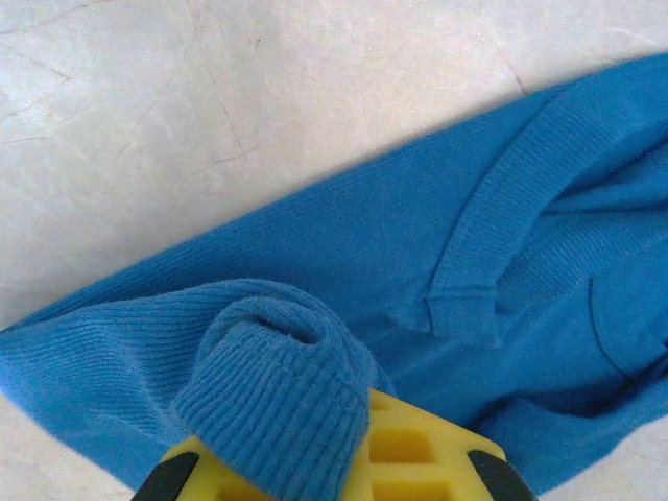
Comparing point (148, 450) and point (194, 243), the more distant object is point (148, 450).
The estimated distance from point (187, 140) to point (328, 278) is 2.7 in.
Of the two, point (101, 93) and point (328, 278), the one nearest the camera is point (101, 93).
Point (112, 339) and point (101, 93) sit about 2.9 in from each other.
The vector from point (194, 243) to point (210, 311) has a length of 1.1 in.
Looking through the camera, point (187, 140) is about 5.0 in away.
